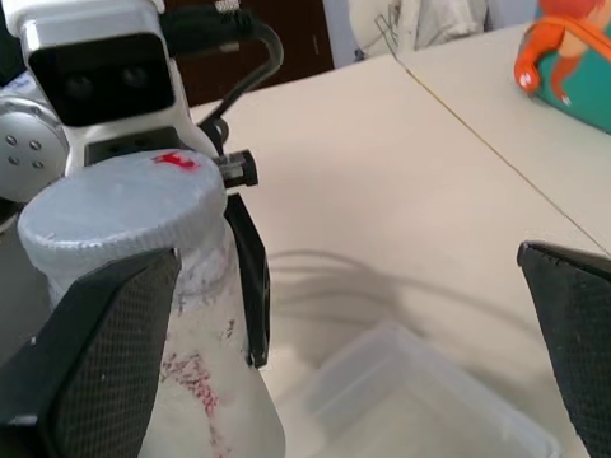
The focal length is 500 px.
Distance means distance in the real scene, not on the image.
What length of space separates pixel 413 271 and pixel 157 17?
0.245 metres

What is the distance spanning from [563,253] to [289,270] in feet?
0.976

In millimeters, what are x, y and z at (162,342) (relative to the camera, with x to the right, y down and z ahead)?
(-26, 21, 92)

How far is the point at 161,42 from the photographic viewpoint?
16.4 cm

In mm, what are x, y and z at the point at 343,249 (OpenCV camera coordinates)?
(29, 16, 384)

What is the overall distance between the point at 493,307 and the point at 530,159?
0.607ft

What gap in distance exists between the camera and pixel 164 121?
0.193 m

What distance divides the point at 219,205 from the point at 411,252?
25.6 cm

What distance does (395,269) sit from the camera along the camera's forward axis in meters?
0.356

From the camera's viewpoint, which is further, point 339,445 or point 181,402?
point 339,445

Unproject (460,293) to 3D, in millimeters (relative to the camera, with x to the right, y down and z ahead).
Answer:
(102, 42, 325)

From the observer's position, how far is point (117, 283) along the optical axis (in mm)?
77

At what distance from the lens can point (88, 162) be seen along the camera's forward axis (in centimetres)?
19.2

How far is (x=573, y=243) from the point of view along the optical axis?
13.48 inches

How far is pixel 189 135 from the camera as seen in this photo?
0.202 m

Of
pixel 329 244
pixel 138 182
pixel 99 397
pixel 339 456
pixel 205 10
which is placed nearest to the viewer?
pixel 99 397

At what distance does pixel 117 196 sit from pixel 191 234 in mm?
24

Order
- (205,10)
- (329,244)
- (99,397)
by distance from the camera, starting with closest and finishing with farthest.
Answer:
(99,397), (205,10), (329,244)

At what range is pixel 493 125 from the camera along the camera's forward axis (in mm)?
494

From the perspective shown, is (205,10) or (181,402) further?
(205,10)

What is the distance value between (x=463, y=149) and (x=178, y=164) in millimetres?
379

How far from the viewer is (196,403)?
0.475 ft

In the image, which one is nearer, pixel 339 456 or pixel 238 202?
pixel 238 202
